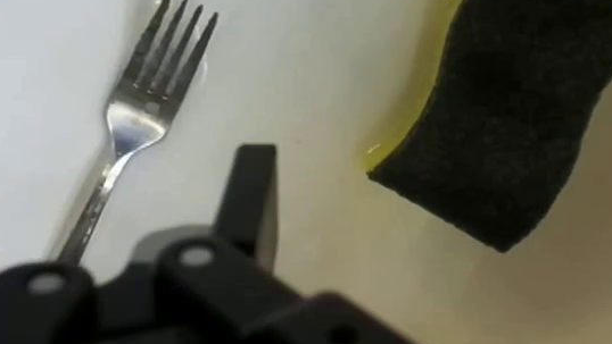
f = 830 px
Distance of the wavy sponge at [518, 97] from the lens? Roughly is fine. 331 mm
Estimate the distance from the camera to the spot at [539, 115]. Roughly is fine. 334 mm
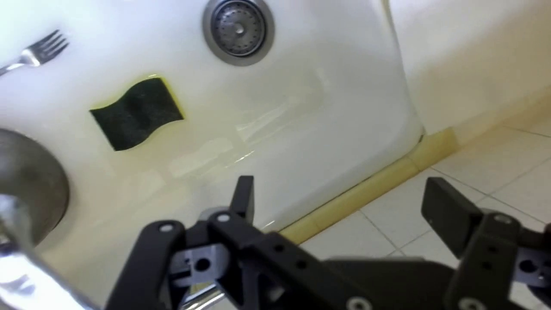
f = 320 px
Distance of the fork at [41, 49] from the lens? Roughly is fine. 434 mm
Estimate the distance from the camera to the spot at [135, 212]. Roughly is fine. 529 mm
